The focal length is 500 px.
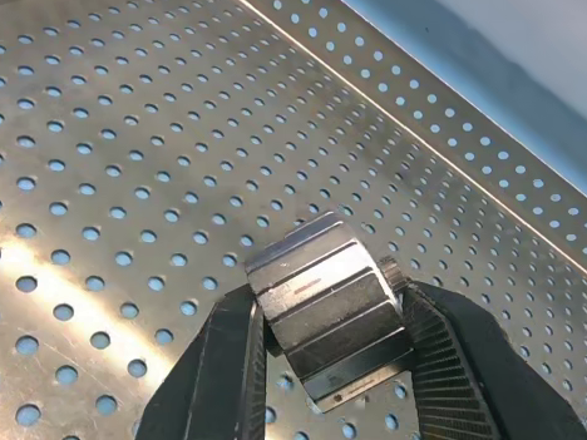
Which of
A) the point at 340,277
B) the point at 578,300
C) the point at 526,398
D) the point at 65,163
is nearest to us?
the point at 526,398

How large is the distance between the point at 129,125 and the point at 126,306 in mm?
96

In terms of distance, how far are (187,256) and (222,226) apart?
0.087 ft

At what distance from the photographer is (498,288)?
1.012 ft

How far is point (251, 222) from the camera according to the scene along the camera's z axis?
236 millimetres

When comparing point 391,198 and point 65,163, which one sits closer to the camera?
point 65,163

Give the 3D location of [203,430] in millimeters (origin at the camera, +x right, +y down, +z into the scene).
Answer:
(-11, 26, 59)

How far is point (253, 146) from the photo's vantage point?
27.4 centimetres

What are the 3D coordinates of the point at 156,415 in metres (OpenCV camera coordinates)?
(-0.018, 0.025, 0.063)

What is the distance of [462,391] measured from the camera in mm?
68

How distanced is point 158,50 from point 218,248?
136mm

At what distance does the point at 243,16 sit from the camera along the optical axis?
1.175ft

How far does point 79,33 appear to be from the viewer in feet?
0.845

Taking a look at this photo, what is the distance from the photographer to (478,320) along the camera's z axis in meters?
0.076

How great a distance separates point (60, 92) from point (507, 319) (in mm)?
272

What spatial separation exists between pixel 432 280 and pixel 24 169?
21.3 centimetres

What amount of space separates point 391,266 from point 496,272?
246 millimetres

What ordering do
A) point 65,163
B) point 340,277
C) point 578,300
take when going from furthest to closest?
1. point 578,300
2. point 65,163
3. point 340,277

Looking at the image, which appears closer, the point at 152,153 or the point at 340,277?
the point at 340,277

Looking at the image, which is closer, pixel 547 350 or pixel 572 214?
pixel 547 350

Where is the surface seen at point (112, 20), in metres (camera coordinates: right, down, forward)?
(-0.102, -0.112, 0.278)

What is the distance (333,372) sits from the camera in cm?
8.6

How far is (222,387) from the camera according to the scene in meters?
0.065
